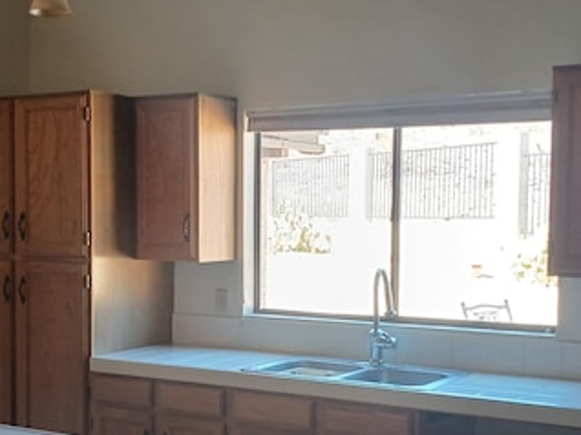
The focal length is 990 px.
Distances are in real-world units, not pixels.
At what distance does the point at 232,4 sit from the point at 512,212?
5.17 ft

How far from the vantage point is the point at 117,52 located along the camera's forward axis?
4858 mm

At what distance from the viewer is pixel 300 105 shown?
171 inches

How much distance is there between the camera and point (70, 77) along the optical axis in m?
5.01

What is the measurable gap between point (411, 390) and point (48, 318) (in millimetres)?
1730

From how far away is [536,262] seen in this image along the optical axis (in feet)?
12.8

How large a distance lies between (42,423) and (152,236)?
965 millimetres

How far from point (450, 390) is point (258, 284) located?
4.45 ft

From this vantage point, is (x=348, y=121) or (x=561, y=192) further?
(x=348, y=121)

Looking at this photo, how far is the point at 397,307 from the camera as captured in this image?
418cm

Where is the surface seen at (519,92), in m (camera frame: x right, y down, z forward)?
(0.88, -0.48, 3.86)

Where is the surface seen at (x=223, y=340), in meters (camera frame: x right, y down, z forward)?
(-0.31, 0.57, 4.56)

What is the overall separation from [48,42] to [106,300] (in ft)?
5.02

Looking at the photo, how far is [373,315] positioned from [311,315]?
0.37 metres

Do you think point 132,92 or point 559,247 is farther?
point 132,92

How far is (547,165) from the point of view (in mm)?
3885

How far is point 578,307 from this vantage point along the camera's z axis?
12.3 feet

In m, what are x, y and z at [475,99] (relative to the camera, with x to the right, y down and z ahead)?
(0.73, -0.46, 3.96)

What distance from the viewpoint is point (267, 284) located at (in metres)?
4.59

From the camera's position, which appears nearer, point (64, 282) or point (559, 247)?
point (559, 247)

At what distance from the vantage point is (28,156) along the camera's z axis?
14.3 ft
